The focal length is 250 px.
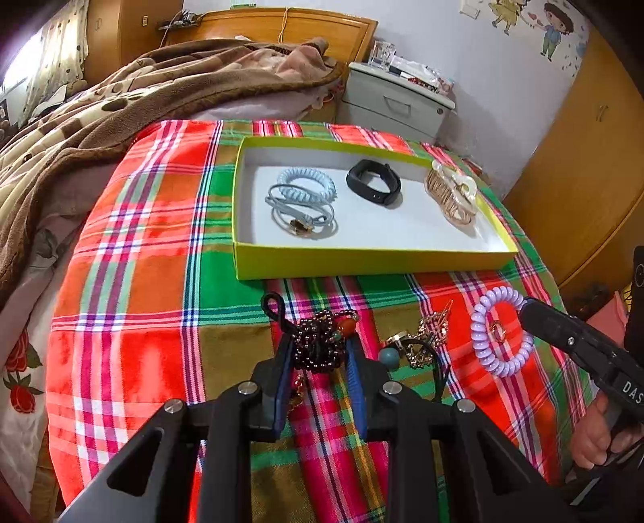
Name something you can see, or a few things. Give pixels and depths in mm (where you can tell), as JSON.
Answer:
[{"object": "dark beaded bracelet", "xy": [322, 342]}, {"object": "brown blanket", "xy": [121, 101]}, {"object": "plaid cloth", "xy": [153, 250], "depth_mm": 151}, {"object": "black band", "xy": [374, 183]}, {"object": "yellow-green tray", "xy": [362, 264], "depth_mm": 163}, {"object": "teal bead", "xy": [389, 358]}]

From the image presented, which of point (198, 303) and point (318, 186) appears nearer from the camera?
point (198, 303)

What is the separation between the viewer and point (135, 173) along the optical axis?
0.618ft

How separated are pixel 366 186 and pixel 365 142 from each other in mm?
140

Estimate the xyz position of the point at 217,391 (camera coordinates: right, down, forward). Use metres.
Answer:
(-0.053, 0.061, 0.113)

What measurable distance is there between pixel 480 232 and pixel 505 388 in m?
0.191

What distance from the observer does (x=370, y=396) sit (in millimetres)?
74

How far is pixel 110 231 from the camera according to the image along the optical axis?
149 mm

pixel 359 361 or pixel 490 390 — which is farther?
pixel 490 390

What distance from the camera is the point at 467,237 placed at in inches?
9.58

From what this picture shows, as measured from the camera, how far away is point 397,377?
5.51 inches

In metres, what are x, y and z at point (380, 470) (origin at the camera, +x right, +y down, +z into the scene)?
(0.035, 0.109, 0.105)

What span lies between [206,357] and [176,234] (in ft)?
0.324

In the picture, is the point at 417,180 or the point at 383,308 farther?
the point at 417,180

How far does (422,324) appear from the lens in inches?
6.44

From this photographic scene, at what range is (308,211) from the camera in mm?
205

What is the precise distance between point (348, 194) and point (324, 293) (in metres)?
0.115

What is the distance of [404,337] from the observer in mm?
151
